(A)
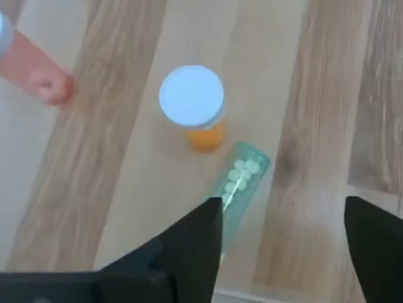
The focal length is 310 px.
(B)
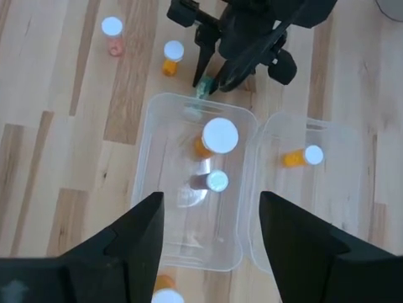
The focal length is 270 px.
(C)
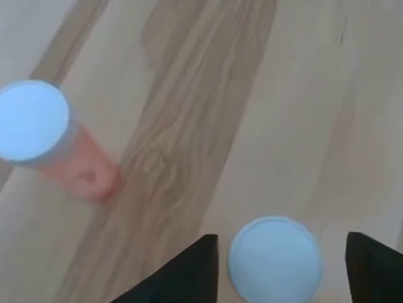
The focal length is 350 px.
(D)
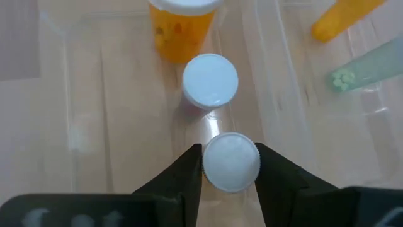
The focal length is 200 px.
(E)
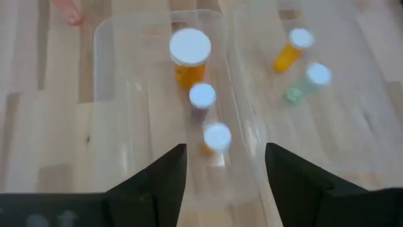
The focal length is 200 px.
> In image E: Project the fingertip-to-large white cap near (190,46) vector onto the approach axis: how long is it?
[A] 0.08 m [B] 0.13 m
B
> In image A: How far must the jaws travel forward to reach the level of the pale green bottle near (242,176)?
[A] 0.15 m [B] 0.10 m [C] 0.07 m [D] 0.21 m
C
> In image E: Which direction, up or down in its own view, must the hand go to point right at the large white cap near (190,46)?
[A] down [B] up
B
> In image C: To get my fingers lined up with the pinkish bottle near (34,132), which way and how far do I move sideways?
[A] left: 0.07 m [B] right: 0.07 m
A
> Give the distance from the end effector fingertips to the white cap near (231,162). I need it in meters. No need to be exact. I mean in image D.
0.02 m
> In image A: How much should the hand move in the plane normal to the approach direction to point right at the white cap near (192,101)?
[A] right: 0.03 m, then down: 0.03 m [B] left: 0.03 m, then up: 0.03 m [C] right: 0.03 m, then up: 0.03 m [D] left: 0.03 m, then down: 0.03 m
B
